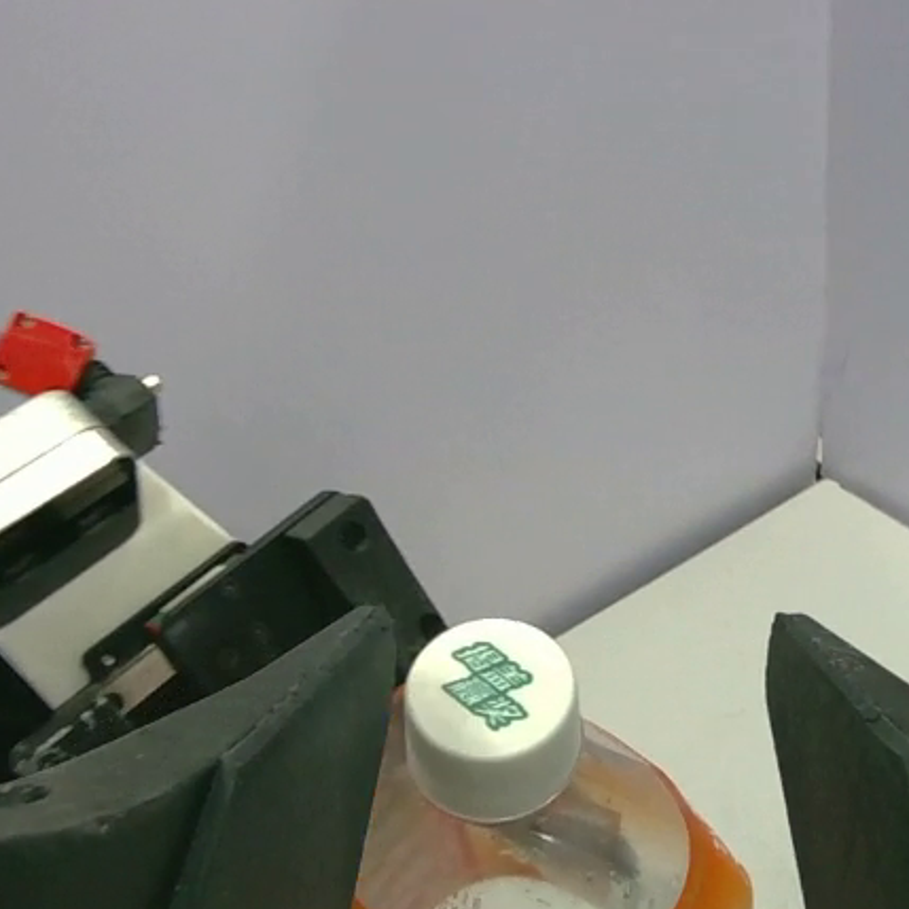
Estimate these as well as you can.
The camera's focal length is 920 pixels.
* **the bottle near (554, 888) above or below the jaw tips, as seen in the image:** below
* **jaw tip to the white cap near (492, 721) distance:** 21 mm
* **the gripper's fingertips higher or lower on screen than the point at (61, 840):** higher
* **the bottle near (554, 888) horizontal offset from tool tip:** 5 mm to the left
